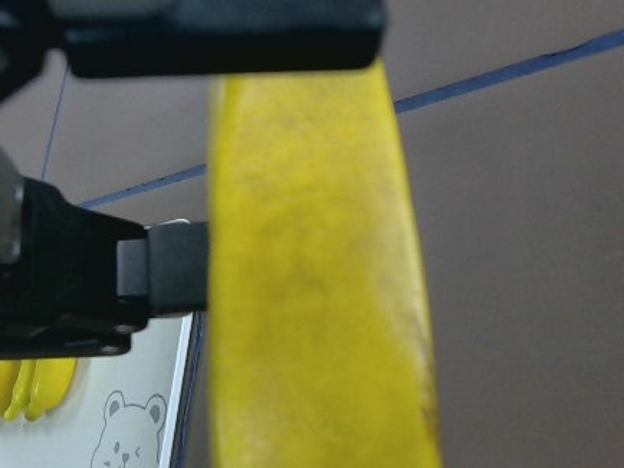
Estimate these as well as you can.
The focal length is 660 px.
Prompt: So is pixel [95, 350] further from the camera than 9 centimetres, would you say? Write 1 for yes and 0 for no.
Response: 1

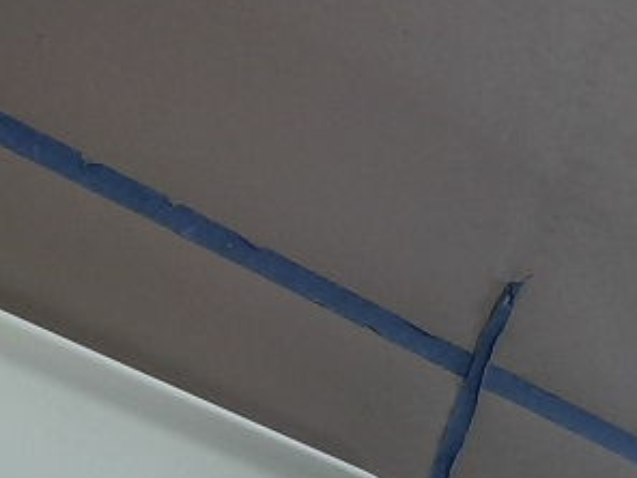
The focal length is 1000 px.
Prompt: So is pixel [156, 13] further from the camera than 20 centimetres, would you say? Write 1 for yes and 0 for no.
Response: 1

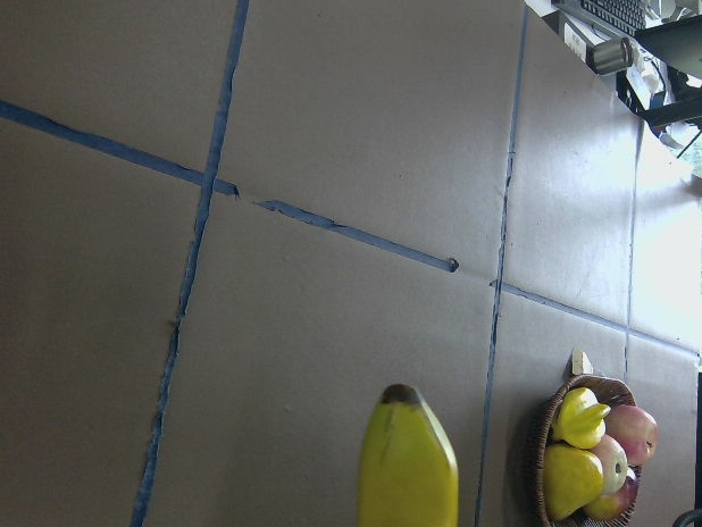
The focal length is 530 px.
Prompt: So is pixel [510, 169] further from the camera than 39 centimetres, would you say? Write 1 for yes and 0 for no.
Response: 1

